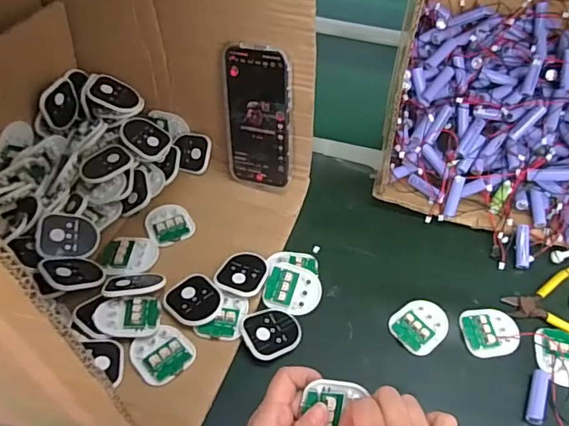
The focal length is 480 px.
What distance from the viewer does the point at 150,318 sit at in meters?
0.470

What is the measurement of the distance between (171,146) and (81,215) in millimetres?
142

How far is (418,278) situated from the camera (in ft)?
1.724

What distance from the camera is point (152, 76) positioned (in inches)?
23.91

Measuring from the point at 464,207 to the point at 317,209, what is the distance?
17.8 centimetres

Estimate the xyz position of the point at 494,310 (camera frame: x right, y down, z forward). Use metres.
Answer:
(0.220, 0.103, 0.491)

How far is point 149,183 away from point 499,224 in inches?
16.42

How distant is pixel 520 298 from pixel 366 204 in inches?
8.16

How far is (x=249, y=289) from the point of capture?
495 millimetres

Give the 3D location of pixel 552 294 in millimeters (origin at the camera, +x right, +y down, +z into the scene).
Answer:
(291, 89, 505)

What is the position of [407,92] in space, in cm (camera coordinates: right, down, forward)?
(15.1, -14.9, 58.7)

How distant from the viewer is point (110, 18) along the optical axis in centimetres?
57.4

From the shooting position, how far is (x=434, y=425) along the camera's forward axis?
1.163ft

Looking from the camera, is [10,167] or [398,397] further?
[10,167]

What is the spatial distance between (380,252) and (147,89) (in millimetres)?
353

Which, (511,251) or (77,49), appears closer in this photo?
(511,251)

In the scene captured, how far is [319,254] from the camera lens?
54.6 centimetres

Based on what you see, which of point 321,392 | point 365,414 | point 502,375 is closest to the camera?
point 365,414

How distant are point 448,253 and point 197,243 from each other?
28.6 centimetres

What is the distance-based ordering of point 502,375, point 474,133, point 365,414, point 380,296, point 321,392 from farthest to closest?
point 474,133
point 380,296
point 502,375
point 321,392
point 365,414

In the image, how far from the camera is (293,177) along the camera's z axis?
59.2cm

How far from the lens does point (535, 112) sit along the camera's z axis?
550mm

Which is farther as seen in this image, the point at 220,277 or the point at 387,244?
the point at 387,244
